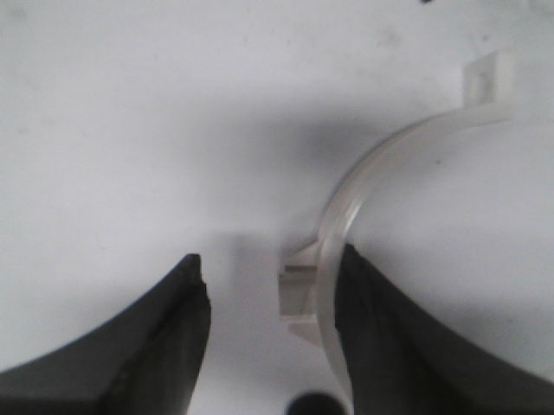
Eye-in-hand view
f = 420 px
In camera coordinates, the surface at (171, 115) has a depth of 0.143 m.
Measured in 3D, the distance from the surface at (202, 271) to the surface at (54, 204) is 0.055 m.
The surface at (350, 43) sits 0.142 m from the camera.
The distance from the camera to the surface at (450, 317) is 0.151 m.
The distance between the lens and the surface at (34, 177) is 0.144 m.
The estimated distance from the surface at (171, 115) to the surface at (34, 177) is 0.051 m.
From where the picture was taken, the surface at (378, 229) is about 0.147 m away.
